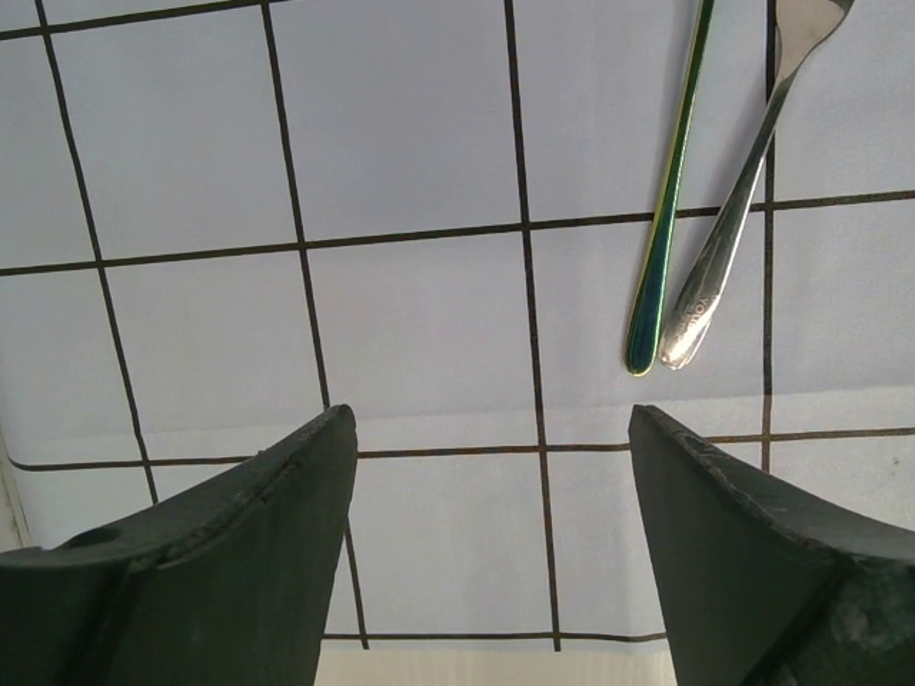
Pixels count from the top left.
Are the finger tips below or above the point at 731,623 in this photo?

Above.

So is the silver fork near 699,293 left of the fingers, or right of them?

Right.

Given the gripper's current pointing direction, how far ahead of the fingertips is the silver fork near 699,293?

~2.7 inches.

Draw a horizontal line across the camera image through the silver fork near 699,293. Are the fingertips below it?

Yes.

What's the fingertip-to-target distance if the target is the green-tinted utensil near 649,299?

~3.6 inches.

